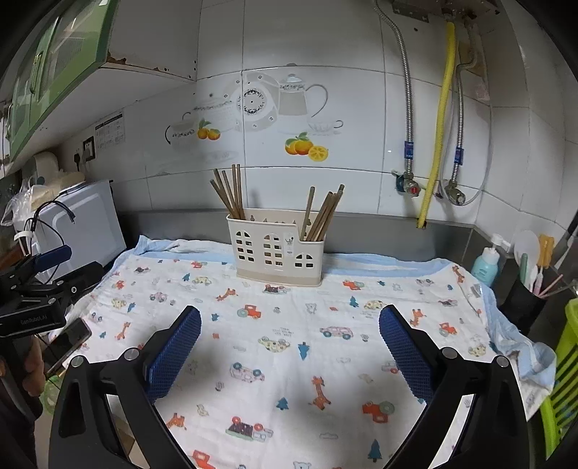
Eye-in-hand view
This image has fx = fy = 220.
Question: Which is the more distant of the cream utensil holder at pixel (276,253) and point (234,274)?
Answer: Point (234,274).

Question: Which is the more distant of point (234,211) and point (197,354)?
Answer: Point (234,211).

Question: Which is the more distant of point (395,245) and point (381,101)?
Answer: Point (395,245).

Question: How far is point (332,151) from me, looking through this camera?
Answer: 47.2 cm.

